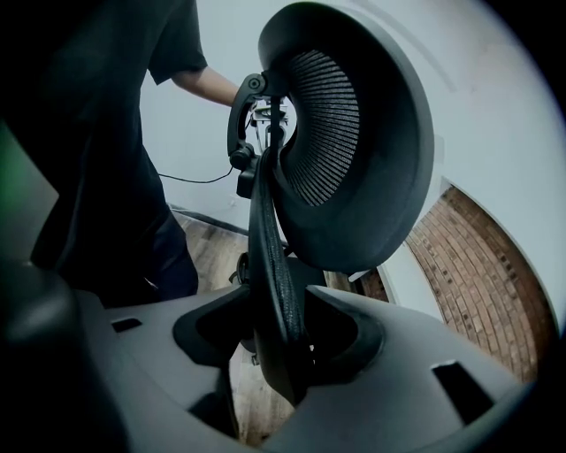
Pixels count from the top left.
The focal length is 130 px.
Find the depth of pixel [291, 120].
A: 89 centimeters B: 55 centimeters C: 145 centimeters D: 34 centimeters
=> D
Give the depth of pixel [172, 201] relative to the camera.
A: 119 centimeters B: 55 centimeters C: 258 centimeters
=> A
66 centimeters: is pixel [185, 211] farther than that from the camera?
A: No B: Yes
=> B
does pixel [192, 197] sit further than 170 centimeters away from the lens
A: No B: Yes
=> A
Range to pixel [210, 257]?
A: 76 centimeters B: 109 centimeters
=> B
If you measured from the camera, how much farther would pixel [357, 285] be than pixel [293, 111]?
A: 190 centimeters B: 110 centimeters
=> B
